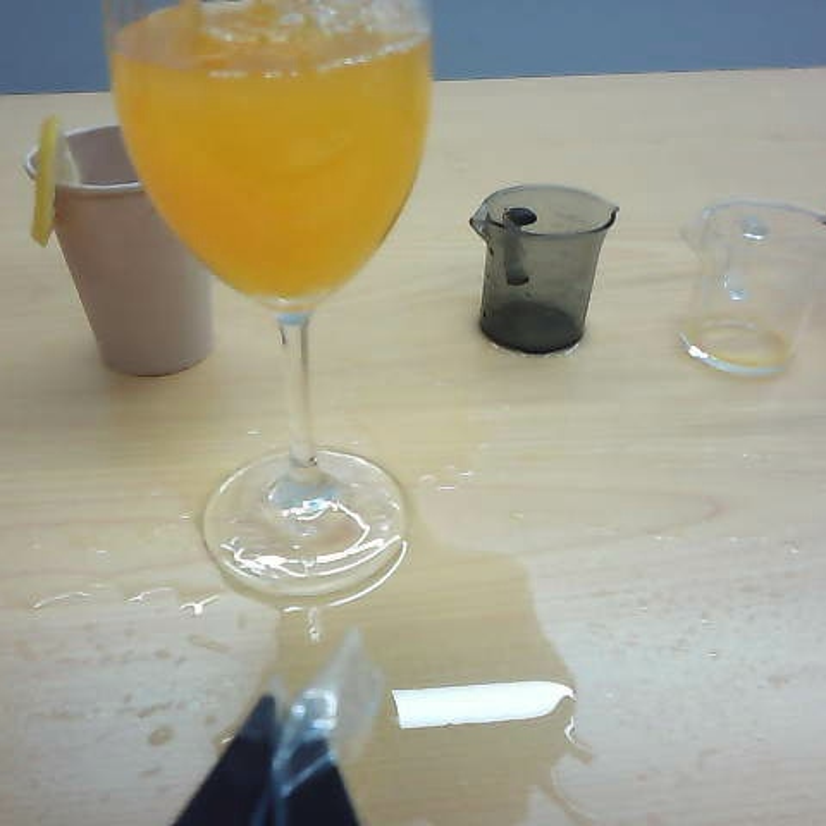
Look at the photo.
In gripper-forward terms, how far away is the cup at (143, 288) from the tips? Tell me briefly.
Looks like 9.5 inches.
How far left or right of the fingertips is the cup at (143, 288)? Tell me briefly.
About 3.2 inches left.
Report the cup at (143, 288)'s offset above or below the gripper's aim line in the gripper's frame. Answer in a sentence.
Move 1.2 inches down.
